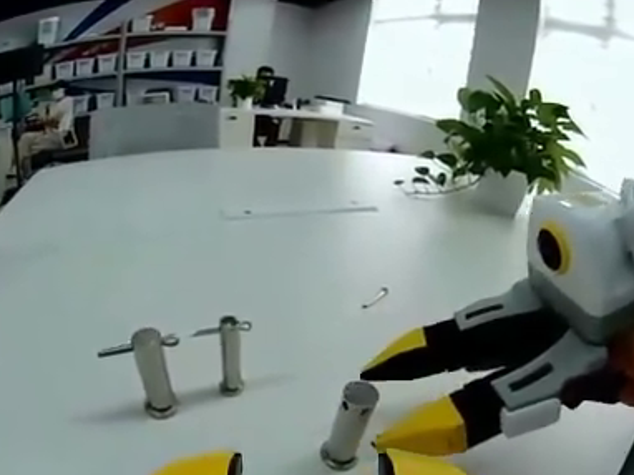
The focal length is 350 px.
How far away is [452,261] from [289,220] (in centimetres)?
26.3

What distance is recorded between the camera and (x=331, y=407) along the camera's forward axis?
0.233 meters

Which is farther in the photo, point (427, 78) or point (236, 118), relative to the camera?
point (427, 78)

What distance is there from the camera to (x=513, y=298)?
7.87 inches

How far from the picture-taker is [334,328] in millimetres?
321

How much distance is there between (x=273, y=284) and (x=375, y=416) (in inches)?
7.49

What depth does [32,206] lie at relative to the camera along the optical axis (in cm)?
52.9

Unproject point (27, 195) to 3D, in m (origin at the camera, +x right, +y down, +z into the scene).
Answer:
(-0.651, -0.134, 0.596)

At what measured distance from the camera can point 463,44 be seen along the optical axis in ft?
9.141

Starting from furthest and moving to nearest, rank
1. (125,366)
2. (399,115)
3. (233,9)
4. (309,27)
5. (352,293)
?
(309,27) > (233,9) > (399,115) > (352,293) > (125,366)

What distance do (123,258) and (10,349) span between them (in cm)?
19.0

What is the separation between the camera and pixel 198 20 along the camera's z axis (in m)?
4.261

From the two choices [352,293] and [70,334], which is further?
[352,293]

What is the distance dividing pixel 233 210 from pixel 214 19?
5.223 m

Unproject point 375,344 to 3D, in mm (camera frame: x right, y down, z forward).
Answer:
(55, 97, 307)

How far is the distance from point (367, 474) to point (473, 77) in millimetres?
3244

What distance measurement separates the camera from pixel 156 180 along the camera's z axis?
711 mm

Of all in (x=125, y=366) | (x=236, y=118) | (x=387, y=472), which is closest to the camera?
(x=387, y=472)

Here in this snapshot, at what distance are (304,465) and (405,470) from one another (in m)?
0.131

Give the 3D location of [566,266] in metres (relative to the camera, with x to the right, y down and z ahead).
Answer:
(0.125, 0.008, 0.143)

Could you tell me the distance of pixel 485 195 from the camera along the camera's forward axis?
2.779 ft

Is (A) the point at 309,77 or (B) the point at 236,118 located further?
(A) the point at 309,77

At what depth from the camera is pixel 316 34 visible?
495.3 centimetres
